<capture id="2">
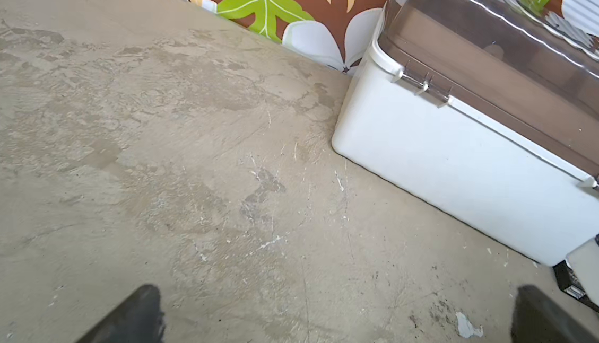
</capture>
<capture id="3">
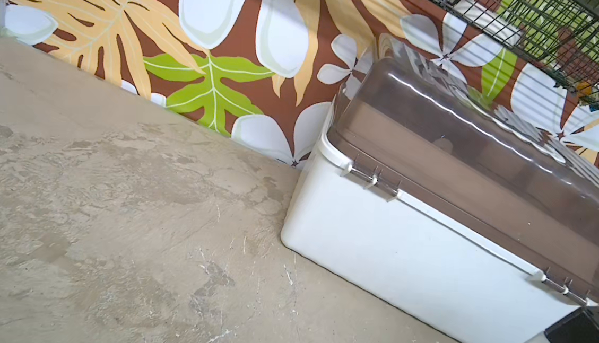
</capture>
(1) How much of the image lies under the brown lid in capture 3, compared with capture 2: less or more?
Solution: less
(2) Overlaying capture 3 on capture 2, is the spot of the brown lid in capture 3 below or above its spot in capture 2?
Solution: below
